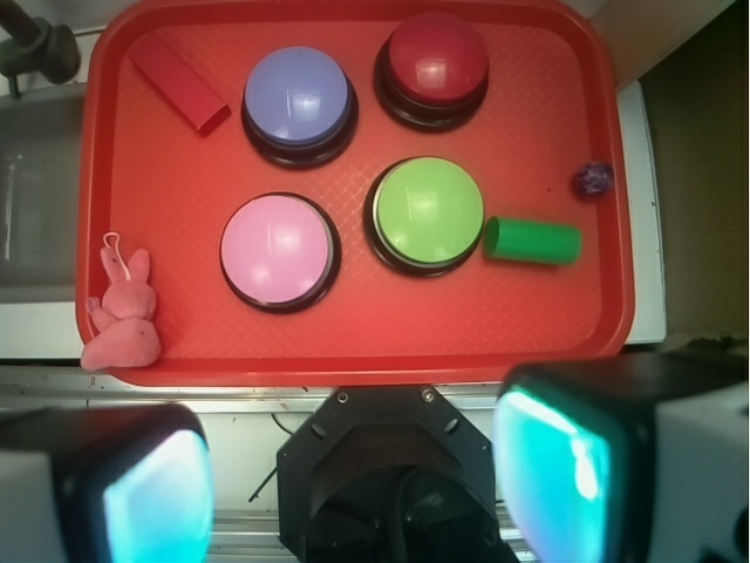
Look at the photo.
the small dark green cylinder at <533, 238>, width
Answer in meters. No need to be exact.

0.03 m

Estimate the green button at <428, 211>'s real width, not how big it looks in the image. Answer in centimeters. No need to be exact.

7 cm

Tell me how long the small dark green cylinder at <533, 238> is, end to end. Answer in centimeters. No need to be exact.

7 cm

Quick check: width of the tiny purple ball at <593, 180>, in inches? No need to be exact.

1 in

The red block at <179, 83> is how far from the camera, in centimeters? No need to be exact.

29 cm

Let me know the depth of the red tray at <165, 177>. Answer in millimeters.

292 mm

